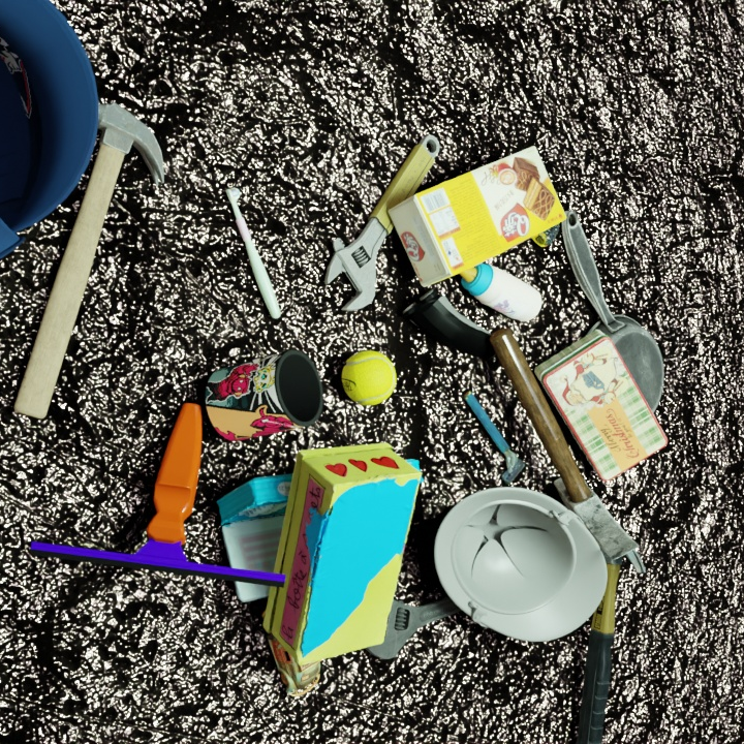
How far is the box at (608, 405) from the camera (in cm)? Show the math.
Opposite edges: (567, 348), (639, 463)
Actual size across the view ≈ 19.3 cm
Size in pixels = sqrt((639 - 567)^2 + (463 - 348)^2) = 136 px
Focal length ≈ 950 px
Depth = focal length * actual size / size in pixels = 950 * 19.3 / 136 = 134.8 cm
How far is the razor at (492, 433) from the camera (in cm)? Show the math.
Opposite edges: (471, 393), (512, 484)
Actual size across the view ≈ 13.4 cm
Size in pixels = sqrt((512 - 471)^2 + (484 - 393)^2) = 100 px
Depth = focal length * actual size / size in pixels = 950 * 13.4 / 100 = 127.3 cm
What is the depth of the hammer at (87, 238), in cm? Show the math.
Opposite edges: (131, 112), (43, 418)
Actual size across the view ≈ 31.9 cm
Size in pixels = sqrt((131 - 43)^2 + (418 - 112)^2) = 318 px
Depth = focal length * actual size / size in pixels = 950 * 31.9 / 318 = 95.3 cm
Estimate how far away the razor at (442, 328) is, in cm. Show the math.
Opposite edges: (417, 298), (491, 358)
Actual size across the view ≈ 12.4 cm
Size in pixels = sqrt((491 - 417)^2 + (358 - 298)^2) = 95 px
Depth = focal length * actual size / size in pixels = 950 * 12.4 / 95 = 124.0 cm
